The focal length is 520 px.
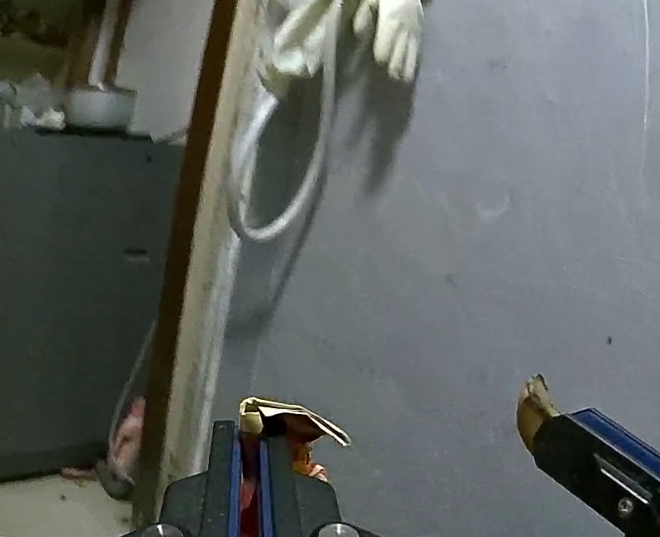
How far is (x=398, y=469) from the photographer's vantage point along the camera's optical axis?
0.735 m

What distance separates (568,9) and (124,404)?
1239mm

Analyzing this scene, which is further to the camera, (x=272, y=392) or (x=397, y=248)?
(x=272, y=392)

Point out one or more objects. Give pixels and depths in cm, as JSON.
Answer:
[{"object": "hose", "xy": [328, 106], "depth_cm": 78.4}, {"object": "crumpled red wrapper", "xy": [292, 423], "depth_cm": 11.5}]

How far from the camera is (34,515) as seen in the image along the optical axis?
0.926 metres

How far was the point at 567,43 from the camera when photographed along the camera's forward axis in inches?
23.35

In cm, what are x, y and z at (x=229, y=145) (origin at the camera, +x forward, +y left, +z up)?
(85.4, 16.8, 21.4)

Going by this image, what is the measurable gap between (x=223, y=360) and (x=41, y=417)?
1.729ft

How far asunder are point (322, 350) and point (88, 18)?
5.358 ft

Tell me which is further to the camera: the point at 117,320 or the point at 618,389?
the point at 117,320

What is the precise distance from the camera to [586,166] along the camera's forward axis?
58.2cm

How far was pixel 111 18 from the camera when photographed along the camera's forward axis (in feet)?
5.469

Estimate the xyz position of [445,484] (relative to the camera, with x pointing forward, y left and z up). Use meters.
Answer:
(0.677, -0.175, -0.302)

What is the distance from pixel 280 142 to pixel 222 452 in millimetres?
841

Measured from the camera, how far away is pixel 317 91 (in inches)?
32.73

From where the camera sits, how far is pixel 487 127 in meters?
0.678

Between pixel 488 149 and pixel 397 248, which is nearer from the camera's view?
pixel 488 149

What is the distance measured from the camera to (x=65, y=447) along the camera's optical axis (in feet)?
3.610
